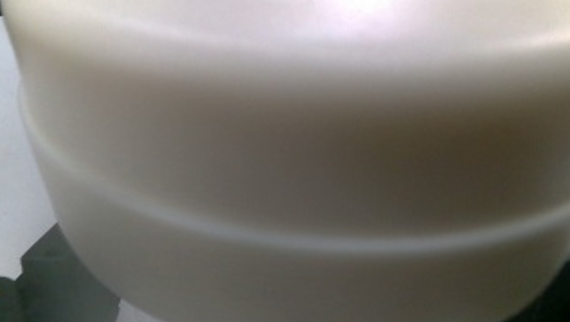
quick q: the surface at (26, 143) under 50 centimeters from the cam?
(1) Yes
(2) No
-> 1
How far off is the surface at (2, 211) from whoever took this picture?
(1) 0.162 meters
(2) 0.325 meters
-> 1
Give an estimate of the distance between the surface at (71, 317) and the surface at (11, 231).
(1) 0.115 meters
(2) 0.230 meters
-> 1
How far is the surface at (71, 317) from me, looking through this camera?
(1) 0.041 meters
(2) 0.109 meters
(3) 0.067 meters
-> 3
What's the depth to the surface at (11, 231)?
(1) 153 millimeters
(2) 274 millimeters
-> 1
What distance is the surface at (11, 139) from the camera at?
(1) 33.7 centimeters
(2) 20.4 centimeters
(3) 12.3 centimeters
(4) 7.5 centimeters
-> 2
